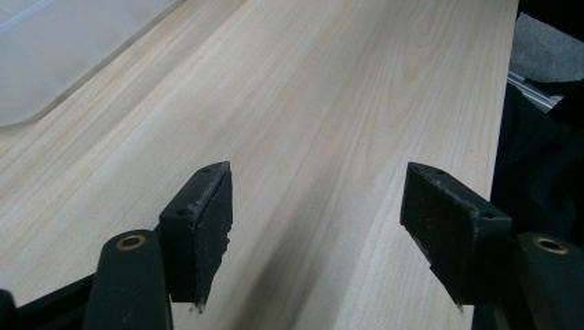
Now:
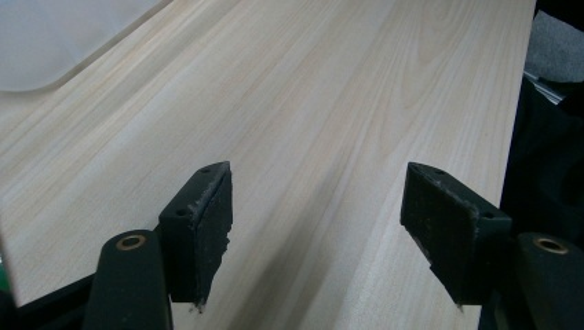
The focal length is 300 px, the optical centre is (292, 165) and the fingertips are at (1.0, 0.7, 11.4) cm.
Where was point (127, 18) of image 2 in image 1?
[109, 46]
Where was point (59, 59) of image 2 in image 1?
[39, 93]
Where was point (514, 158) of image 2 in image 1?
[501, 168]
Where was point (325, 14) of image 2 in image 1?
[310, 33]
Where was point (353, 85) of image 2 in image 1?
[339, 106]
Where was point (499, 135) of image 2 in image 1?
[484, 151]
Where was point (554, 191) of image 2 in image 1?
[542, 198]
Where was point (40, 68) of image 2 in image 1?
[19, 103]
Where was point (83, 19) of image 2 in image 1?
[62, 52]
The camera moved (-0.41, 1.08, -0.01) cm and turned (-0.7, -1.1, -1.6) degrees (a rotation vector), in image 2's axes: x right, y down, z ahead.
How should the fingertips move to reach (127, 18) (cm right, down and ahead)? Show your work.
In image 1: (109, 46)
Lens distortion: small
With the camera's turn undone = (109, 46) rotated by (0.7, 1.1, 1.6) degrees = (119, 38)
Parallax in y = 38 - 18 = 20 px
Pixels from centre = 38 - 165 = -127 px
Depth = (focal length * move down - pixels from centre * move ahead) / parallax = (300 * 1.08 - (-127) * (-0.01)) / 20 = (324 - 1.27) / 20 = 322.73 / 20 = 16.1 cm
Right of the camera = (x - centre x) * depth / focal length = (127 - 292) * 16.1 / 300 = -8.9 cm
Down from the camera = (y - centre y) * depth / focal length = (18 - 165) * 16.1 / 300 = -7.9 cm
From the fingertips = (right, down, depth) - fingertips = (-8.9, -7.9, 16.1) - (1.0, 0.7, 11.4) = (-9.9, -8.6, 4.7) cm
If I closed now, would that point be between the fingertips? no
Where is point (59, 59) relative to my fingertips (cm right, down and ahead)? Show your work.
In image 1: (39, 93)
Lens distortion: small
With the camera's turn undone = (39, 93) rotated by (0.7, 1.1, 1.6) degrees = (50, 83)
Parallax in y = 83 - 59 = 24 px
Pixels from centre = 83 - 165 = -82 px
Depth = (focal length * move down - pixels from centre * move ahead) / parallax = (300 * 1.08 - (-82) * (-0.01)) / 24 = (324 - 0.82) / 24 = 323.18 / 24 = 13.5 cm
Right of the camera = (x - centre x) * depth / focal length = (59 - 292) * 13.5 / 300 = -10.5 cm
Down from the camera = (y - centre y) * depth / focal length = (59 - 165) * 13.5 / 300 = -4.8 cm
From the fingertips = (right, down, depth) - fingertips = (-10.5, -4.8, 13.5) - (1.0, 0.7, 11.4) = (-11.5, -5.5, 2.1) cm
If I closed now, would that point be between the fingertips? no
